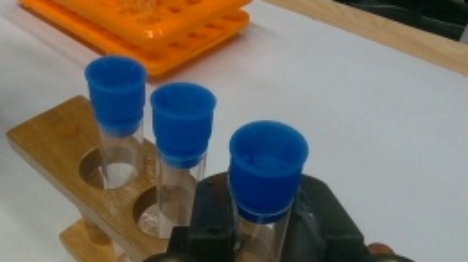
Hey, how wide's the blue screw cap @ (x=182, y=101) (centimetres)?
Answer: About 1.4 cm
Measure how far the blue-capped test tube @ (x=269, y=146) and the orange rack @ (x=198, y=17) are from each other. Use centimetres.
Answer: About 26.2 cm
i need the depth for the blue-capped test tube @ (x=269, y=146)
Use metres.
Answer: About 0.071 m
